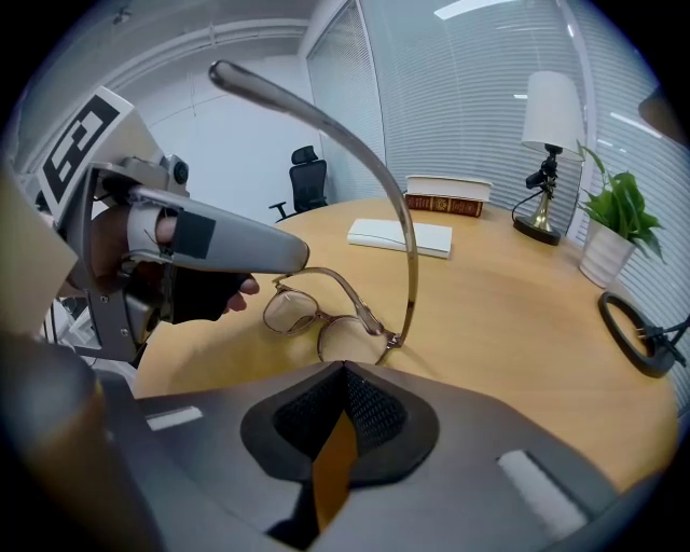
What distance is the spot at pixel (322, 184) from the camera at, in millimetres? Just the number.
1651
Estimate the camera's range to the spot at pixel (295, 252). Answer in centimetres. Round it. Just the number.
10
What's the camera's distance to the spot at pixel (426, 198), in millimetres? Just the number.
384
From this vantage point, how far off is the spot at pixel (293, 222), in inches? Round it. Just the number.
19
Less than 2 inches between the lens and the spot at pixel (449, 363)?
No
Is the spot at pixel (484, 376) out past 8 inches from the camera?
No
